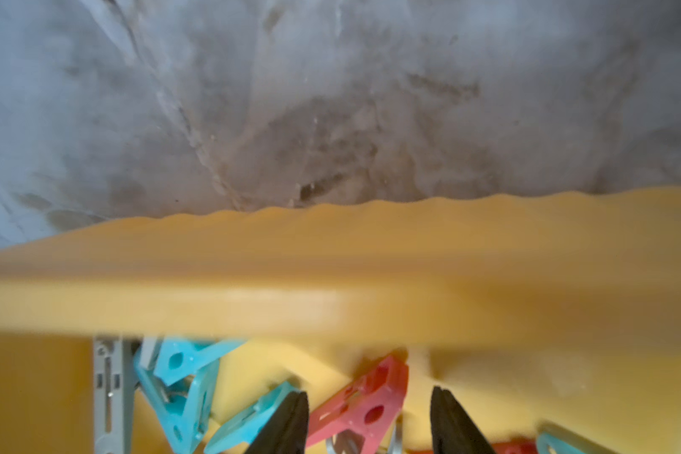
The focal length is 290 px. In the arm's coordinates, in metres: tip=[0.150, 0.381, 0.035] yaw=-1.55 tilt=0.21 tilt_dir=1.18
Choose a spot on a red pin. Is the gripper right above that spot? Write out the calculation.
Red pin: pixel (366, 413)
Where the gripper would land: (372, 405)
Gap right in the image ≈ -0.002 m
Gap up in the image ≈ -0.003 m
Image right, in the arm's axes = (cos(yaw), sin(yaw)) = (cos(-1.55), sin(-1.55)) = (0.021, -1.000)
Image up, in the arm's axes = (-sin(yaw), cos(yaw)) = (1.000, 0.021)
Move = gap right · image right + gap up · image up = -0.002 · (0.021, -1.000) + (-0.003) · (1.000, 0.021) = (-0.003, 0.002) m
Goal = tip + move = (0.150, 0.381) + (-0.003, 0.002) = (0.147, 0.383) m
Distance to move = √((-0.003)² + 0.002²) = 0.004 m
Lined up (within 0.02 m)? 0.004 < 0.02, so yes
